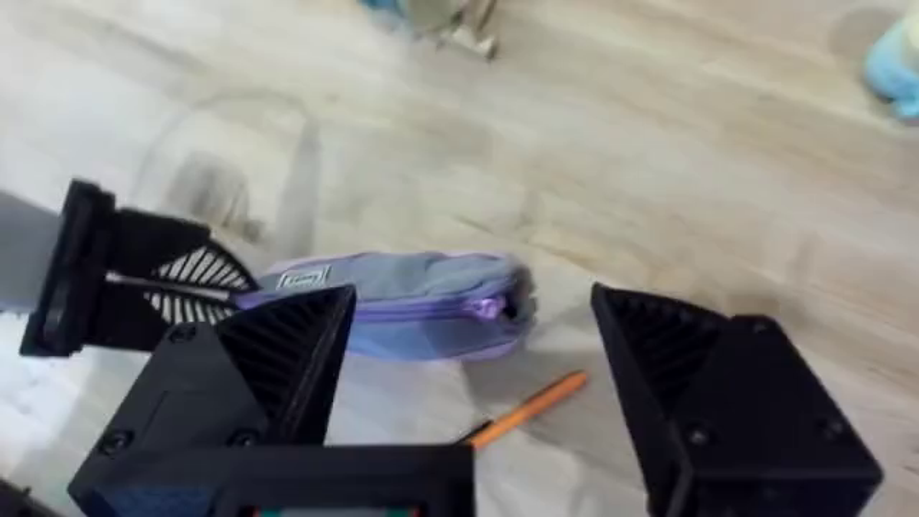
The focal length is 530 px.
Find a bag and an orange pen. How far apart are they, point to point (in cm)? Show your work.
Bag: at (445, 303), depth ≈ 33.9 cm
Orange pen: at (560, 389), depth ≈ 40.2 cm
Gap in the image plane ≈ 11.2 cm
Depth gap = 40.2 - 33.9 = 6.3 cm
Total distance = √(gap in the image plane² + depth gap²) = √(11.2² + 6.3²) = 12.9 cm
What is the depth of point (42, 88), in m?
0.531
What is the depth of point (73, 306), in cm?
29.6
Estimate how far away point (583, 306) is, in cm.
41.6
